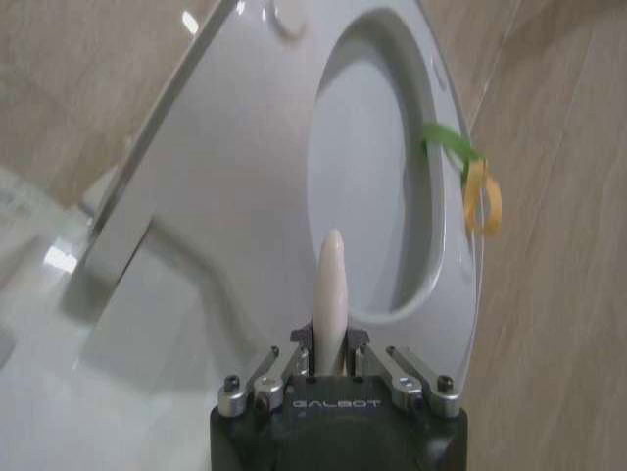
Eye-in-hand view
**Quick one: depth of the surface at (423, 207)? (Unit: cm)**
~43.0 cm

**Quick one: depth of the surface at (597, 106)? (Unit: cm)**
~72.5 cm

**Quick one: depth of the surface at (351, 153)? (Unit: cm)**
~39.9 cm

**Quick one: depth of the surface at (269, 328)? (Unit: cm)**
~28.3 cm

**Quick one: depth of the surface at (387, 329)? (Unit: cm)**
~33.6 cm

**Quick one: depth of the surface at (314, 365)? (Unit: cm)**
~18.6 cm

